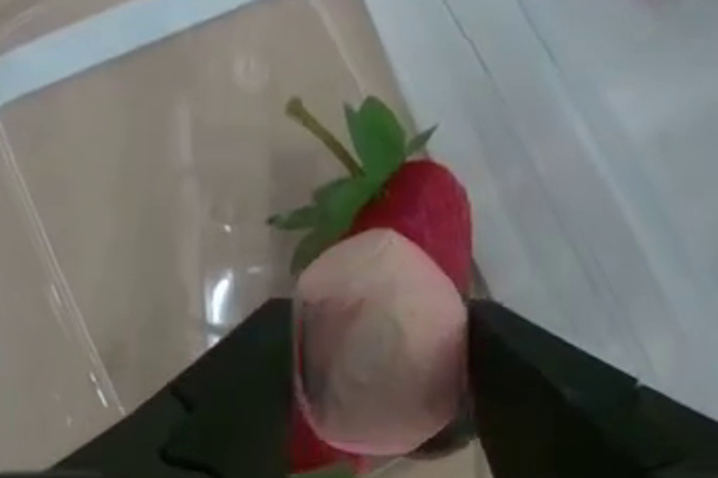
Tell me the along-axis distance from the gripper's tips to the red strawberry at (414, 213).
about 0.017 meters
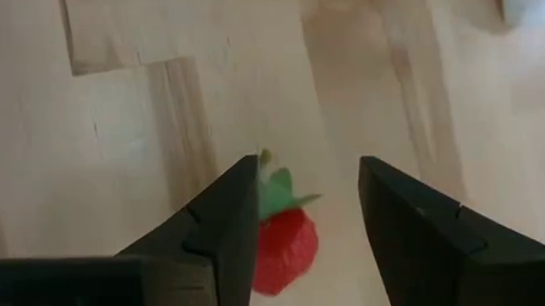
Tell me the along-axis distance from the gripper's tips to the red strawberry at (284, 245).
about 0.020 meters
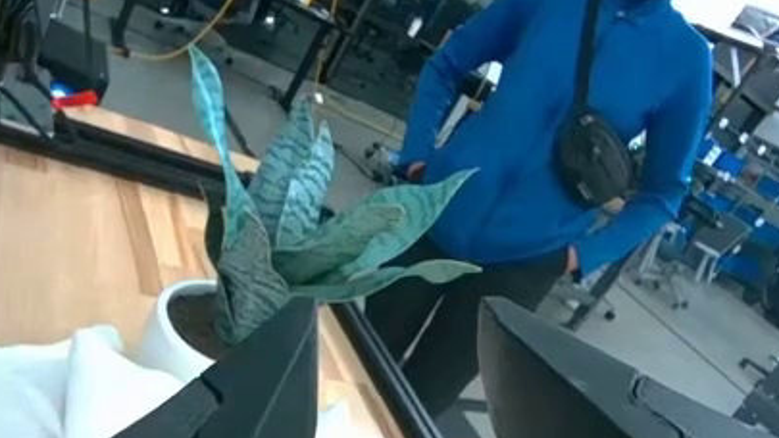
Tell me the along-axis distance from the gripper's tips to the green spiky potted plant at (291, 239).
about 0.247 meters
